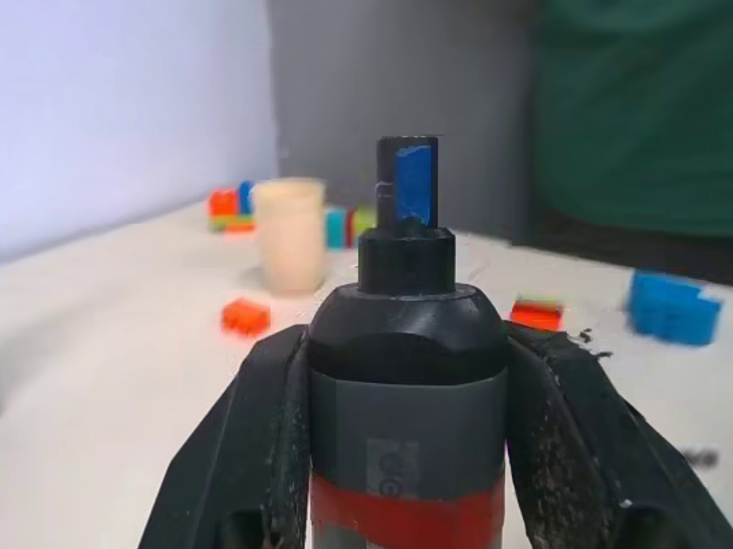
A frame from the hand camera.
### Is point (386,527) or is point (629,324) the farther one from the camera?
That would be point (629,324).

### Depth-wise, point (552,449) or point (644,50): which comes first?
Point (552,449) sits closer.

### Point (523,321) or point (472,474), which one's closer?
That would be point (472,474).

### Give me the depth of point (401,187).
It's 3.3 in away.

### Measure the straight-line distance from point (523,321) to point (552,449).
Roughly 11.8 in in a straight line.

